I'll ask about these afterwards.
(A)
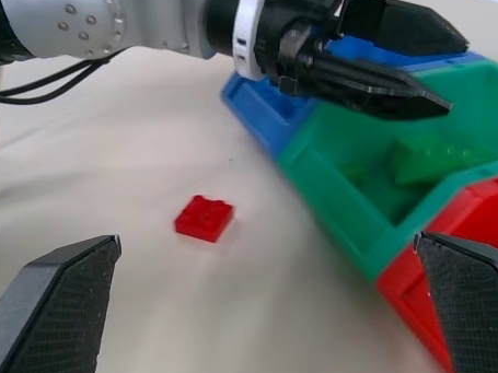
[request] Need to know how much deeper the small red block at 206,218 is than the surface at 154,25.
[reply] 5.9 cm
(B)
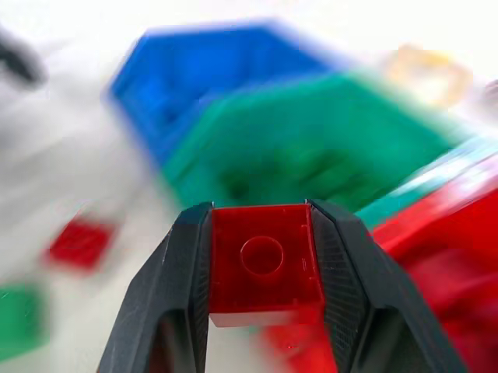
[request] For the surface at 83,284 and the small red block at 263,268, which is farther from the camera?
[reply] the surface at 83,284
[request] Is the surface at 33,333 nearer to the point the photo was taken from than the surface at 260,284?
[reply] no
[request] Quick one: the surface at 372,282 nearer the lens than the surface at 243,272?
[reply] yes
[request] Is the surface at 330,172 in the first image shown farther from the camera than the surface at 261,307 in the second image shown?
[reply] yes
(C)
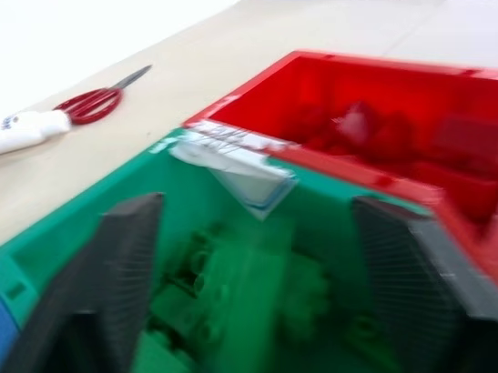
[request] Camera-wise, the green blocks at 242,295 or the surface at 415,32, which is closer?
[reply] the green blocks at 242,295
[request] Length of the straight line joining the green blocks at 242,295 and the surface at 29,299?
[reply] 9.3 cm
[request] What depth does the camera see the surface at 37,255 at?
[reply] 17.3 cm
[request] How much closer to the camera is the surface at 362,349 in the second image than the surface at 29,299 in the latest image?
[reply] 8.6 cm
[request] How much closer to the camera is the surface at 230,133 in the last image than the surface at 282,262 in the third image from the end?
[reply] 6.8 cm
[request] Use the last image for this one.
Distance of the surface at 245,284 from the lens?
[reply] 17.1 cm
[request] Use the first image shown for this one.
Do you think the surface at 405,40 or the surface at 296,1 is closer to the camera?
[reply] the surface at 296,1
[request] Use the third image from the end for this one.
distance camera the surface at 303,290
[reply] 25.5 cm
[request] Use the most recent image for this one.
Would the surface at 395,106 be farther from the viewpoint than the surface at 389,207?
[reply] yes
